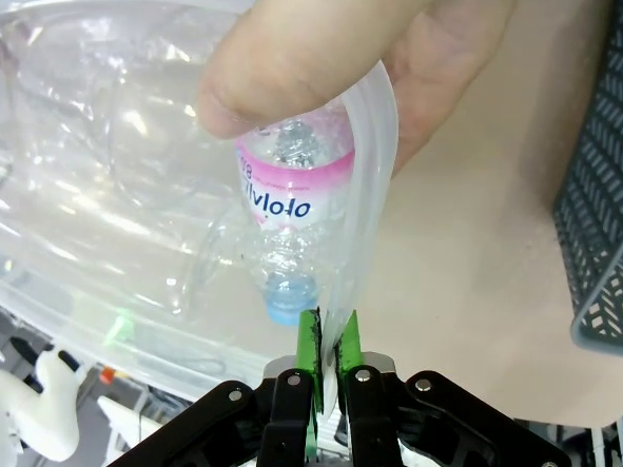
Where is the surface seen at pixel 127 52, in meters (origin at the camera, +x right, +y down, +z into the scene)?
(-0.128, -0.127, 0.224)

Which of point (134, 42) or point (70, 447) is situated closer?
point (134, 42)

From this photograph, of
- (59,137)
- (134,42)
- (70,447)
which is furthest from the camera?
(70,447)

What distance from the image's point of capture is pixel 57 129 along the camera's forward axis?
26.2 centimetres

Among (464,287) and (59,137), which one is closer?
(59,137)

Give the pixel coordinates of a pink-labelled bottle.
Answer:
(288,198)

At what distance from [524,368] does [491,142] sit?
0.285 meters

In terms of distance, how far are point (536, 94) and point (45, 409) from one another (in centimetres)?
88.2

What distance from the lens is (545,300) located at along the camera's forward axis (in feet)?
1.072

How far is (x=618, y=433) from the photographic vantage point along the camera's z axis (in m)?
1.399

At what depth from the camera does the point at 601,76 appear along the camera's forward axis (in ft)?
0.662

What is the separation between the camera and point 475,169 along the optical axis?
279 millimetres

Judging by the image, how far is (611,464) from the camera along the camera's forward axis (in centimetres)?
131.4

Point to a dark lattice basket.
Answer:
[614,189]

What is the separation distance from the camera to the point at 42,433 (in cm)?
53.8

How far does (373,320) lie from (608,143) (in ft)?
0.963

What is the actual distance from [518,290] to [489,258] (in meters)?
0.051

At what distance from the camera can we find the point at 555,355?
36.3 cm

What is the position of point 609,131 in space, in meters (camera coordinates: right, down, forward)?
(0.193, -0.069, 0.188)
